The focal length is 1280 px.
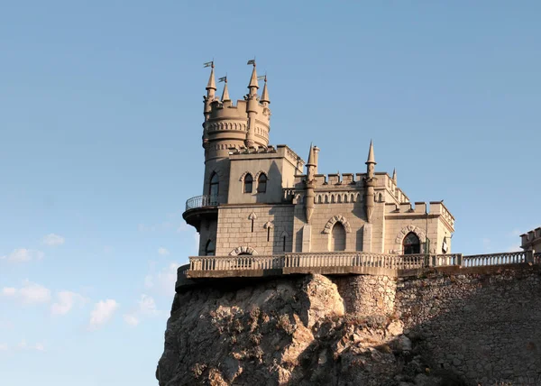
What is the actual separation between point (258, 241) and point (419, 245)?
362 inches

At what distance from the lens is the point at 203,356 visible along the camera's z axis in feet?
224

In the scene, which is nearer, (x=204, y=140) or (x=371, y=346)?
(x=371, y=346)

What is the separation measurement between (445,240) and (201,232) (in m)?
14.2

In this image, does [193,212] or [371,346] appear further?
[193,212]

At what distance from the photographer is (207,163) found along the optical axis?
76.7 m

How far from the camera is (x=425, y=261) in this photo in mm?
67562

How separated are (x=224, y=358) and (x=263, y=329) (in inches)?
102

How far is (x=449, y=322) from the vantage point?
212 feet

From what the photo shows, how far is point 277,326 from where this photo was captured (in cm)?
6638

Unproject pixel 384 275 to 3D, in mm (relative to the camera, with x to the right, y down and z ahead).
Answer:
(6001, 4341, 67375)

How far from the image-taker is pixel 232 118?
76438 mm

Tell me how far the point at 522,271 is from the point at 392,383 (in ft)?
28.6

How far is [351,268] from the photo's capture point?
6712cm

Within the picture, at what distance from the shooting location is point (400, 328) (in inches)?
2581

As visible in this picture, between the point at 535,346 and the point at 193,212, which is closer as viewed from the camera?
the point at 535,346

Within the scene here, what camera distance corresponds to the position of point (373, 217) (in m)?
70.7

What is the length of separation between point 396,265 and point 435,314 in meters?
3.90

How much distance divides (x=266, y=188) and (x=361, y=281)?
9577 millimetres

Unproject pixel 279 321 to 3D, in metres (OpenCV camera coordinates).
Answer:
(0.49, 6.66, 66.38)

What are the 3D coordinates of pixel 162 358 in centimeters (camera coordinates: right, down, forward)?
(-604, 928, 7181)
